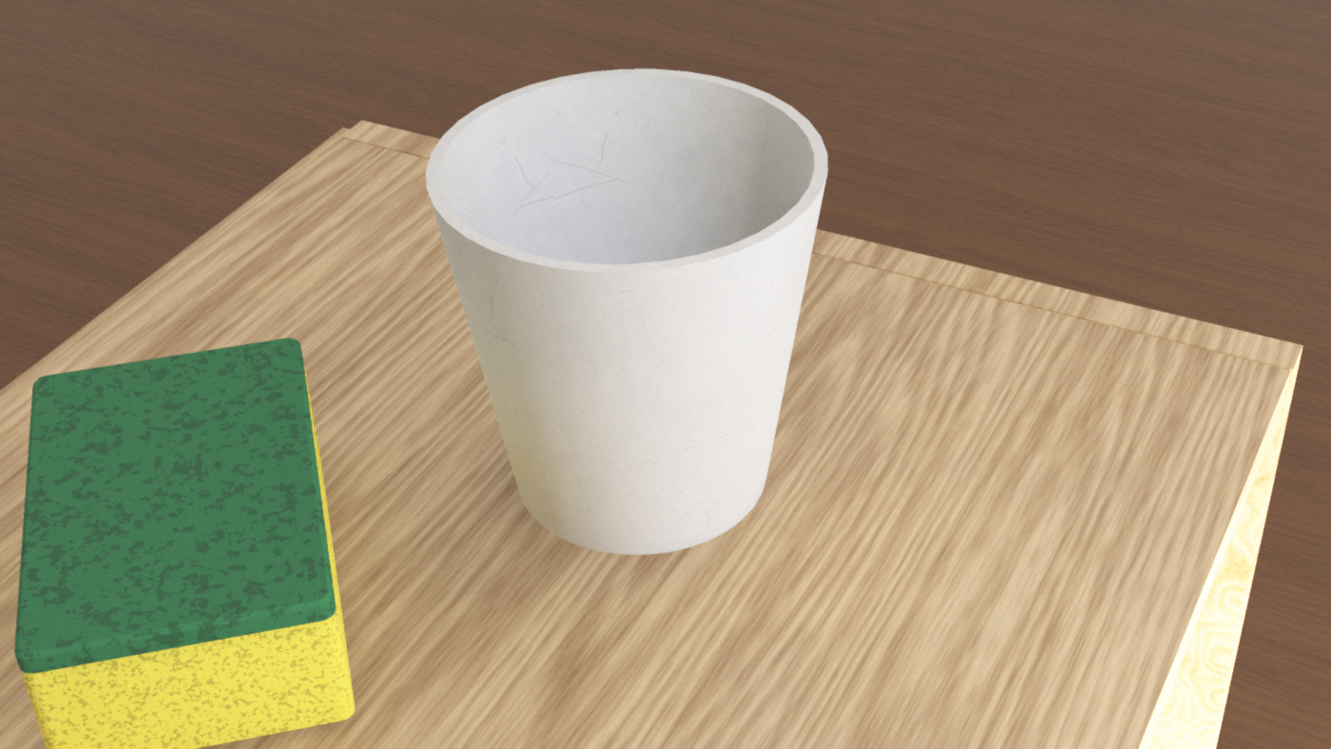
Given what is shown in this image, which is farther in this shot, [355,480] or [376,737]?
[355,480]

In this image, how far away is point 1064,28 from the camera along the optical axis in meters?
2.08

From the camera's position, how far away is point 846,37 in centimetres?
208.4

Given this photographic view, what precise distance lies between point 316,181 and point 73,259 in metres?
1.25

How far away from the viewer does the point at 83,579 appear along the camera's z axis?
0.39 m

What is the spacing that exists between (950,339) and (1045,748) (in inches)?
5.88

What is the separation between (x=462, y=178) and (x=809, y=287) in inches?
5.42

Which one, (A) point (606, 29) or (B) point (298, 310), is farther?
(A) point (606, 29)

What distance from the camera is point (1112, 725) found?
0.40 m

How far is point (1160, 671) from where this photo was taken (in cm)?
40.7

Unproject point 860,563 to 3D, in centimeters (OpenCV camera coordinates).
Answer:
(4.6, 4.5, 43.8)

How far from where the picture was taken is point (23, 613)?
0.38 m

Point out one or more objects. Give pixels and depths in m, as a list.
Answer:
- cup (635, 350): 0.394 m

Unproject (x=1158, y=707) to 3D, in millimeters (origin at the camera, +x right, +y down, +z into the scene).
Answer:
(108, 73, 405)

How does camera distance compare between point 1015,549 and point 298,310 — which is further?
point 298,310

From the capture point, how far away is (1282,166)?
1827 mm

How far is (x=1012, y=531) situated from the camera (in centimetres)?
44.6

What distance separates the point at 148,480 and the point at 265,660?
0.183 ft
